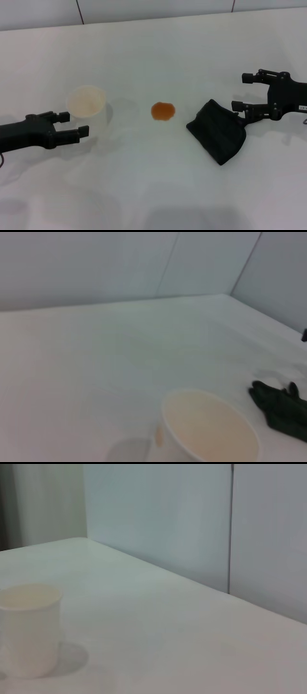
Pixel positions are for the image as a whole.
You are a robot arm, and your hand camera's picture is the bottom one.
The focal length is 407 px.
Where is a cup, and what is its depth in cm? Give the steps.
Location: (27, 637)
Edges: (26, 585), (26, 677)
Size in the image = 677 - 585 = 92 px
Physical size ≈ 10.0 cm
Depth = focal length · physical size / size in the image = 407 · 10.0 / 92 = 44.2 cm
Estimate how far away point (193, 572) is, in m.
0.662
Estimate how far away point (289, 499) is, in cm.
49.1
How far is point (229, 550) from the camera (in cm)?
58.8
